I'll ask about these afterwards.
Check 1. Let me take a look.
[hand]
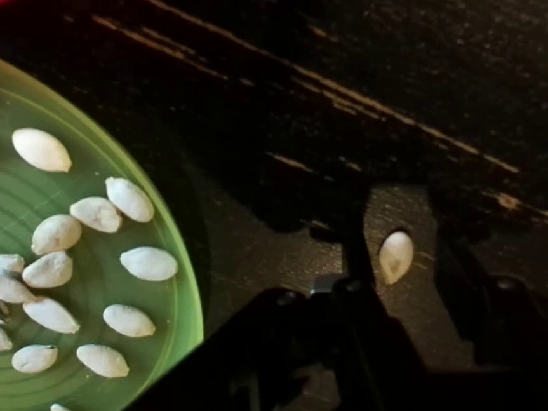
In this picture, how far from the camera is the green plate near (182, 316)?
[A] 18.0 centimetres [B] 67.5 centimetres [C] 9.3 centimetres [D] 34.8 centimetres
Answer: [A]
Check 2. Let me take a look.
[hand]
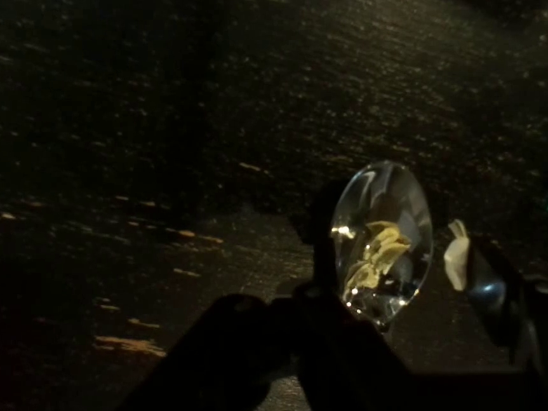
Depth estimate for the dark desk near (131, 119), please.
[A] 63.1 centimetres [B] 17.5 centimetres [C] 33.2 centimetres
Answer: [B]
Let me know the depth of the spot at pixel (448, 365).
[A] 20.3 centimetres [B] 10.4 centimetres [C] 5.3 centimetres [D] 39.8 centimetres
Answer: [A]
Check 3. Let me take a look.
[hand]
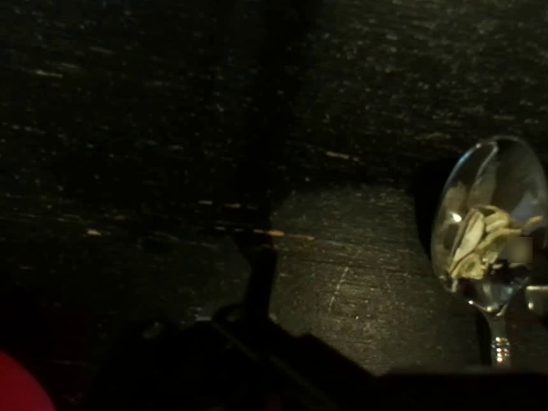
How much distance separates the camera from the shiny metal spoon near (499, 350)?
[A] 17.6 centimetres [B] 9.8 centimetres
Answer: [A]
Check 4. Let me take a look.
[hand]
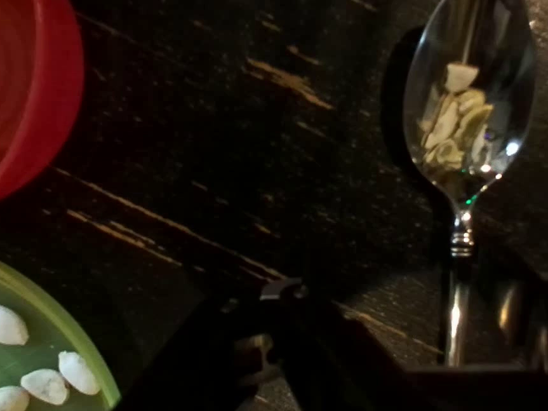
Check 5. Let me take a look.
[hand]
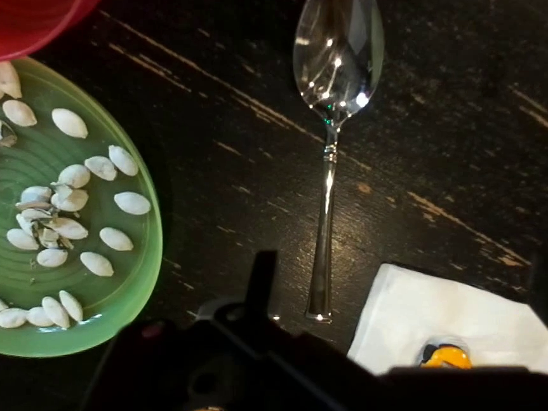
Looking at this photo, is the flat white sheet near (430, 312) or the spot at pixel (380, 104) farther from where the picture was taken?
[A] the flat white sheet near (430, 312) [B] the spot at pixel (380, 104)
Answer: [A]
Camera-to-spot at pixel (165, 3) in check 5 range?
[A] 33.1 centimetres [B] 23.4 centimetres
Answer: [B]
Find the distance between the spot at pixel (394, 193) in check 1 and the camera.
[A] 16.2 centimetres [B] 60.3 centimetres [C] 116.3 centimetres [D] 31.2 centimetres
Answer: [A]
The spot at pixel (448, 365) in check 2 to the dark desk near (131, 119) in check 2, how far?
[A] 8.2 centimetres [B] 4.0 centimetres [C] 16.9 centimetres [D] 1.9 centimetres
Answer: [C]
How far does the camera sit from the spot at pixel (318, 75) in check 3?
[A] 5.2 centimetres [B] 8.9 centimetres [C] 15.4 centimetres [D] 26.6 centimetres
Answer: [C]
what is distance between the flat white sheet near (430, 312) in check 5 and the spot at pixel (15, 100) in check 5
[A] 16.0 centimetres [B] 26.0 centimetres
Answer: [B]
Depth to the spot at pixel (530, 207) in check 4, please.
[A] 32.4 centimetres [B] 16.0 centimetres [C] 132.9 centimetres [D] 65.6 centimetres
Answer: [B]
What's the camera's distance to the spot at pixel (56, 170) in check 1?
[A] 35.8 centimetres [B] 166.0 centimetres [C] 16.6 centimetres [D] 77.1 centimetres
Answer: [C]
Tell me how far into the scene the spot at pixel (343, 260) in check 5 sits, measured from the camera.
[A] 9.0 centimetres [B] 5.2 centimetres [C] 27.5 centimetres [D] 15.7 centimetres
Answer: [C]
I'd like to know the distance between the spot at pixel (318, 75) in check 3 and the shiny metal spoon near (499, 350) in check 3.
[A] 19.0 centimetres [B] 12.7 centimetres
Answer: [B]
